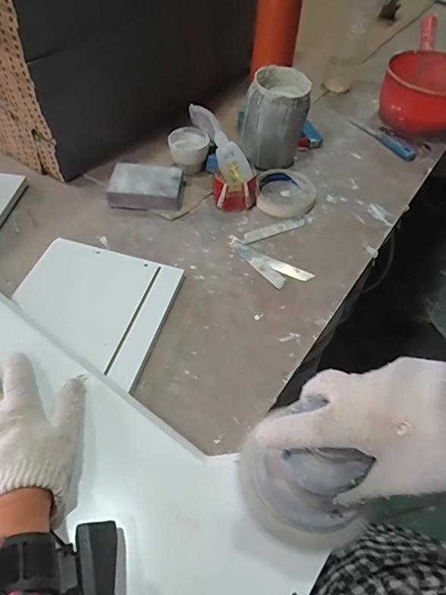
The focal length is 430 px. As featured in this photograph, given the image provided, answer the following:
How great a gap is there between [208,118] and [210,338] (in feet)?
1.044

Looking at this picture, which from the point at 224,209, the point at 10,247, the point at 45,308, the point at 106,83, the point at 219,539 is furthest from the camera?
the point at 106,83

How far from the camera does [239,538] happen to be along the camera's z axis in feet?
1.119

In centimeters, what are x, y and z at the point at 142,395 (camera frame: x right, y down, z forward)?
(-8.2, 10.0, 43.6)

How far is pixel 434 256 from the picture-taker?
185.7 cm

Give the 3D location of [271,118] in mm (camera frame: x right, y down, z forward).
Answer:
(69, -257, 614)

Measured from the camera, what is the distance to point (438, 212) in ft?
6.518

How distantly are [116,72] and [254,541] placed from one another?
2.249ft

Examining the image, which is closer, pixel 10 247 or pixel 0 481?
pixel 0 481

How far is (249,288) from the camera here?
53.0 cm

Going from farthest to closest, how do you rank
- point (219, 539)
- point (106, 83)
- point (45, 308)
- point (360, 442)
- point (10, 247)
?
point (106, 83) > point (10, 247) > point (45, 308) > point (219, 539) > point (360, 442)

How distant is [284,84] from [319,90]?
25.6 centimetres

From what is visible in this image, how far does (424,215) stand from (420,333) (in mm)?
659

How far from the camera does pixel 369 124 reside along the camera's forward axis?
788 millimetres

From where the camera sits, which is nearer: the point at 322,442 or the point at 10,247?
the point at 322,442

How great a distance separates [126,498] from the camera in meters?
0.350

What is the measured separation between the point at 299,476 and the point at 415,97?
67.4 centimetres

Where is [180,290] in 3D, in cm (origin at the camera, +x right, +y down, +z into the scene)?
(-5.3, -0.9, 52.4)

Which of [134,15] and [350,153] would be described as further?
[350,153]

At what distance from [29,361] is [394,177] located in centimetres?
60.8

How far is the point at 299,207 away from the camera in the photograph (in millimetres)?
625

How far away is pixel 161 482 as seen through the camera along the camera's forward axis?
359mm

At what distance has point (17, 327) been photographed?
45.1 centimetres
